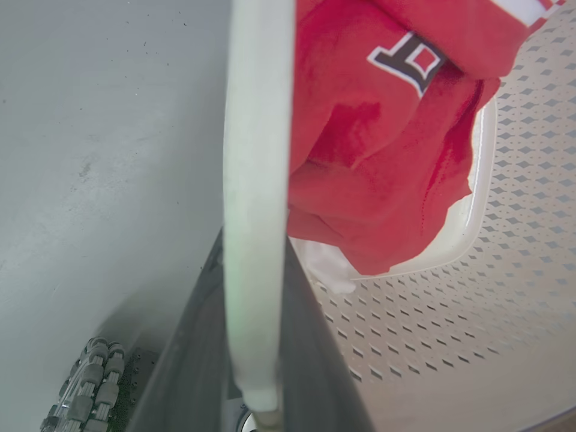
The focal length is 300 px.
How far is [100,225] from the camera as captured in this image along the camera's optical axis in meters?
0.367

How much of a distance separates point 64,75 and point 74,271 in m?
0.251

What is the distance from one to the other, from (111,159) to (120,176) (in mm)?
24

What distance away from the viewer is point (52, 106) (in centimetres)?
32.0

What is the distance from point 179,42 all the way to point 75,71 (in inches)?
5.16

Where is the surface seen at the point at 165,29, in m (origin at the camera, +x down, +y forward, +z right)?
(-0.237, 0.349, -0.155)

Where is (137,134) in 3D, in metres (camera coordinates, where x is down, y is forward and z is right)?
(-0.105, 0.359, -0.194)

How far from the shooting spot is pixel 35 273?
0.350 m

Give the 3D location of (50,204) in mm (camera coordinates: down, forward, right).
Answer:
(-14, 340, -300)

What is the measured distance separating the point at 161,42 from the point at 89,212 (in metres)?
0.238

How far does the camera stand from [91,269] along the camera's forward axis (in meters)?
0.374

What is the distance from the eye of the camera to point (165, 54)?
354mm

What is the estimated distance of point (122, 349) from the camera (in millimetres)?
403

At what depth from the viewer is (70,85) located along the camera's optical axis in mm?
324

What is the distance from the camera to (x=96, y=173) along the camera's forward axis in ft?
1.152

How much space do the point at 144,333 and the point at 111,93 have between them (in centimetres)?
33.9

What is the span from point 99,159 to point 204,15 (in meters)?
0.231

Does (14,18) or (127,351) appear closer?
(14,18)

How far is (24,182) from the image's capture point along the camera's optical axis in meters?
0.325
